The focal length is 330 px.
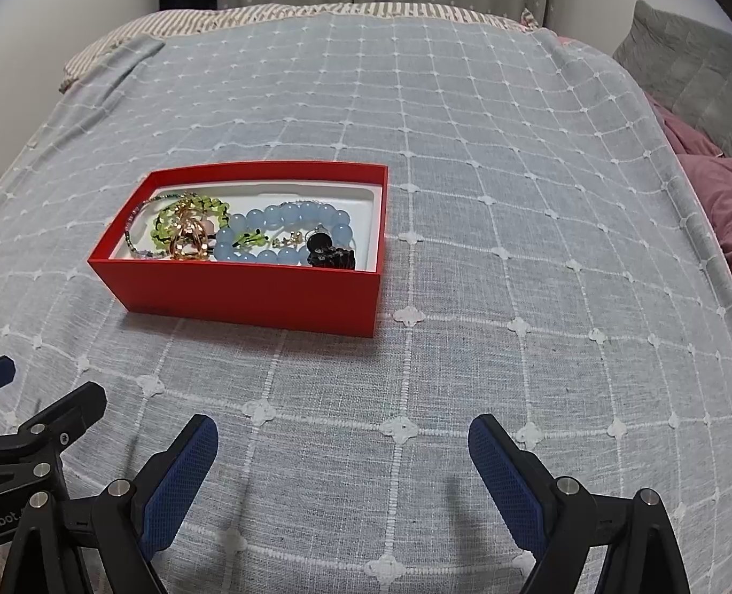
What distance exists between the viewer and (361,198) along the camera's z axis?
0.694 feet

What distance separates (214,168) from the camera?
21.1cm

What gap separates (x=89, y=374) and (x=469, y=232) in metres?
0.315

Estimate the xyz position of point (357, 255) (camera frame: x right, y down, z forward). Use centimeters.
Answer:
(-0.5, -2.3, 18.3)

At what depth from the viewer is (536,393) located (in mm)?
178

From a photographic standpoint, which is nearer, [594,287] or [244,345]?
[244,345]

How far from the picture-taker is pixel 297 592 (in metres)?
0.105

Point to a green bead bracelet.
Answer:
(163, 228)

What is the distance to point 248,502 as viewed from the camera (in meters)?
0.133

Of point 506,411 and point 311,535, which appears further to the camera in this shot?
point 506,411

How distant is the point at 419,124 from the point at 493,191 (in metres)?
0.166

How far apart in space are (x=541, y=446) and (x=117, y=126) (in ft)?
2.549

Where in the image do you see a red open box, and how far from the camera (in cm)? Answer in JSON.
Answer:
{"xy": [259, 295], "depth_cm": 17.2}

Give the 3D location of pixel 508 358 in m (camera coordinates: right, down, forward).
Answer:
(0.092, 0.038, 0.192)

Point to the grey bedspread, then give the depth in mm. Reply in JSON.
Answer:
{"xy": [462, 180], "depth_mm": 317}

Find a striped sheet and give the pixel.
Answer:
(195, 20)

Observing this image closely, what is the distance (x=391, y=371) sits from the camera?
184 mm

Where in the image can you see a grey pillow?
(703,73)

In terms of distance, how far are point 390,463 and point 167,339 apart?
15.9cm

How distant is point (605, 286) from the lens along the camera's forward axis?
9.44 inches

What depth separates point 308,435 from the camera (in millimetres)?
158

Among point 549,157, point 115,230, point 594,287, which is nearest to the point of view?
point 115,230

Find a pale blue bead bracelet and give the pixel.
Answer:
(291, 234)
